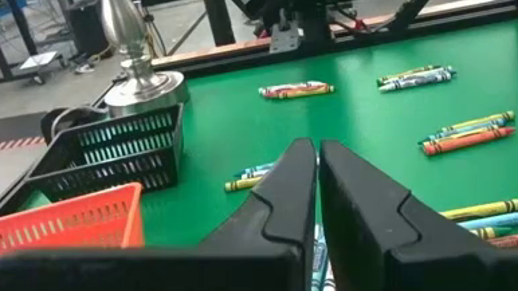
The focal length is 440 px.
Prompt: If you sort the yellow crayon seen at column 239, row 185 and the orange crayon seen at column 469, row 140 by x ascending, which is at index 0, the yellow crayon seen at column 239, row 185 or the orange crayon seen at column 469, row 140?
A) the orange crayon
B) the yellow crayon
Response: B) the yellow crayon

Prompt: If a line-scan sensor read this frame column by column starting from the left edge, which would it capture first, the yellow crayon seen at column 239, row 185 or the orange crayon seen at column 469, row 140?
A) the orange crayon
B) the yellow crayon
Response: B) the yellow crayon

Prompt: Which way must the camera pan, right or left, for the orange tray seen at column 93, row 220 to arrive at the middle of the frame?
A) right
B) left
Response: B) left

